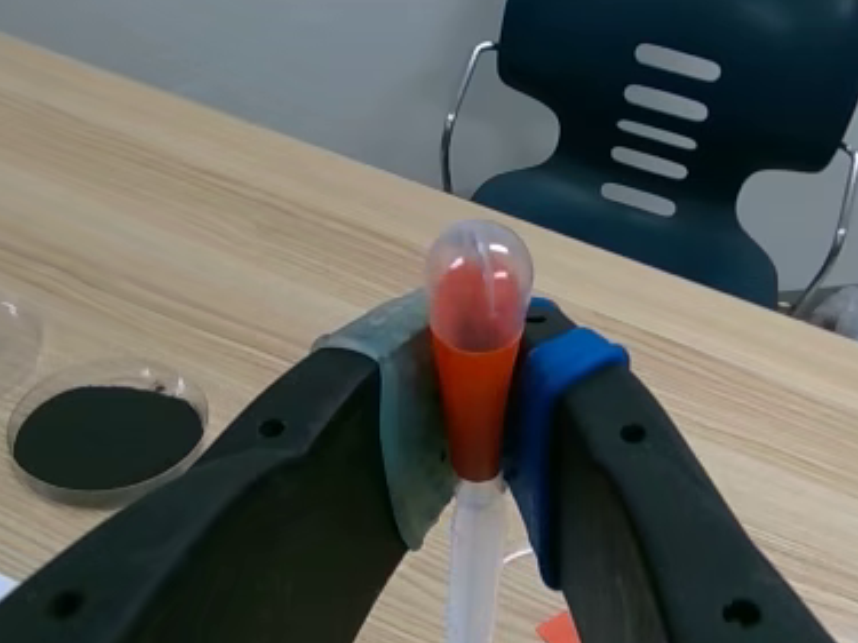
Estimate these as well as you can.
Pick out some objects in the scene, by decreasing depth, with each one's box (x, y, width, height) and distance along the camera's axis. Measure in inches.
1. petri dish: [7, 357, 201, 151], 16.8 in
2. black powder: [14, 387, 190, 105], 16.6 in

